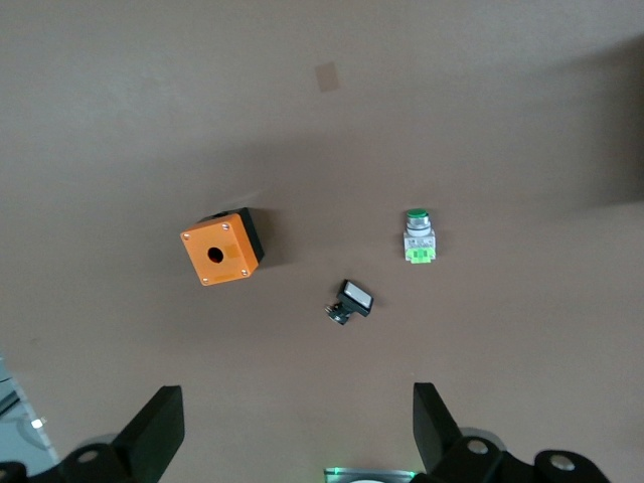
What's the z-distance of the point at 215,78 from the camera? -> 473 millimetres
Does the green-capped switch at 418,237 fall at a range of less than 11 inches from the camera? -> No
